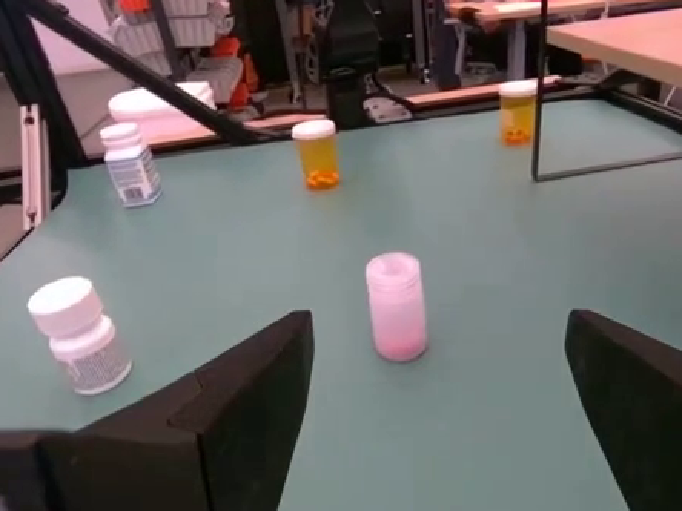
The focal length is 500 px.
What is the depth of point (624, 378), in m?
0.084
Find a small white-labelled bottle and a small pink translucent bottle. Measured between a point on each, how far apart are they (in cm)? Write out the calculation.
Small white-labelled bottle: at (72, 323), depth ≈ 28.0 cm
Small pink translucent bottle: at (393, 278), depth ≈ 27.8 cm
Gap in the image plane ≈ 18.4 cm
Depth gap = 28.0 - 27.8 = 0.2 cm
Total distance = √(gap in the image plane² + depth gap²) = √(18.4² + 0.2²) = 18.4 cm
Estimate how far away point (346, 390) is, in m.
0.287
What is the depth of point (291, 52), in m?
3.580
